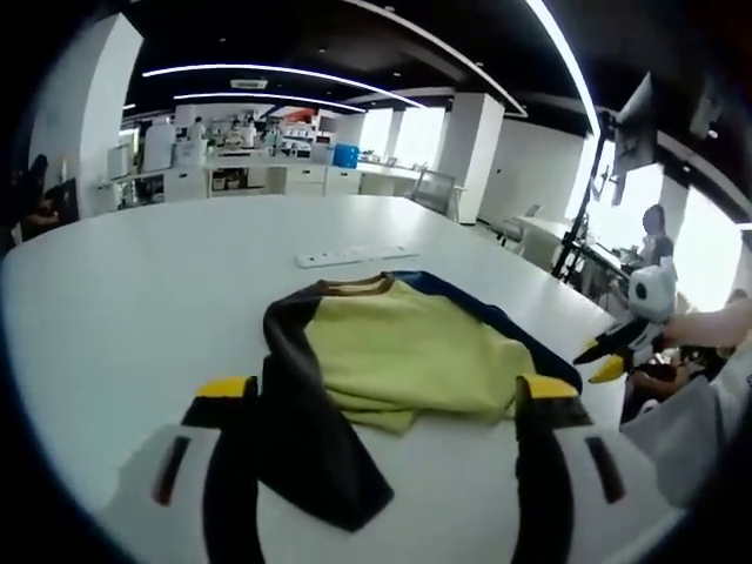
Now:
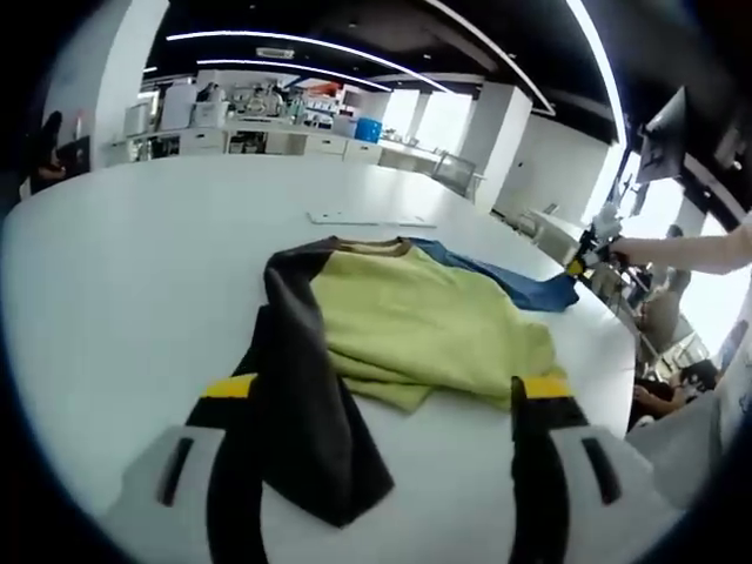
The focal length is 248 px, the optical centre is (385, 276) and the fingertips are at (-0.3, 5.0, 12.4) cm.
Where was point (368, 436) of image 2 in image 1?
[366, 453]
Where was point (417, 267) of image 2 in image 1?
[402, 300]
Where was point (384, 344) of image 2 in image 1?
[376, 378]
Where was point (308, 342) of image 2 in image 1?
[308, 383]
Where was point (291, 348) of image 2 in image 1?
[296, 391]
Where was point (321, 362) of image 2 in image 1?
[322, 400]
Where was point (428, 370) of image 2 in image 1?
[416, 396]
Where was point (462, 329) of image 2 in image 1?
[446, 355]
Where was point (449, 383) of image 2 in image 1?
[436, 406]
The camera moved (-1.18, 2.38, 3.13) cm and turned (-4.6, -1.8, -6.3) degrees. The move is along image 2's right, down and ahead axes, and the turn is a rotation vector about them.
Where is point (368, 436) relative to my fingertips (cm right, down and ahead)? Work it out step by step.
In image 1: (366, 453)
Lens distortion: too large to triangulate
Depth ≈ 14.8 cm
Right of the camera ≈ -1.2 cm
Down from the camera ≈ 11.3 cm
Offset = (right, down, depth) − fingertips = (-1.2, 11.3, 14.8) − (-0.3, 5.0, 12.4) = (-0.9, 6.3, 2.4) cm
Is that point where the fingertips would close? no
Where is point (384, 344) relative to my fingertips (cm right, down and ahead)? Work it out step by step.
In image 1: (376, 378)
Lens distortion: too large to triangulate
Depth ≈ 21.9 cm
Right of the camera ≈ -0.1 cm
Down from the camera ≈ 6.2 cm
Offset = (right, down, depth) − fingertips = (-0.1, 6.2, 21.9) − (-0.3, 5.0, 12.4) = (0.2, 1.2, 9.5) cm
Is that point where the fingertips would close? no
